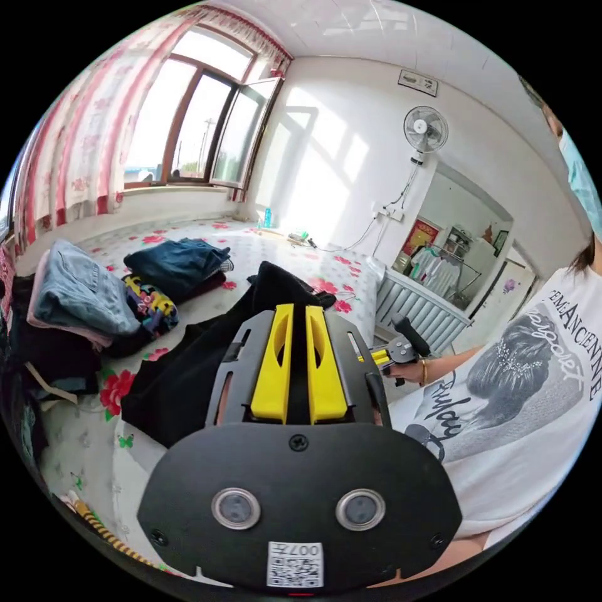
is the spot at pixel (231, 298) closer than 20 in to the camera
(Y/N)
N

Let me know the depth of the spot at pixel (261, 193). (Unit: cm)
The camera is 197.4 cm from the spot at pixel (261, 193).

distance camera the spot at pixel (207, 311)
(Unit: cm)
The depth is 64.9 cm.

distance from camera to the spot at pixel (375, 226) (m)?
Depth: 1.707 m.

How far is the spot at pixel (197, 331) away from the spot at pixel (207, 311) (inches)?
Around 5.8 in.

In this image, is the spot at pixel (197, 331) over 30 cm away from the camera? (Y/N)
Y

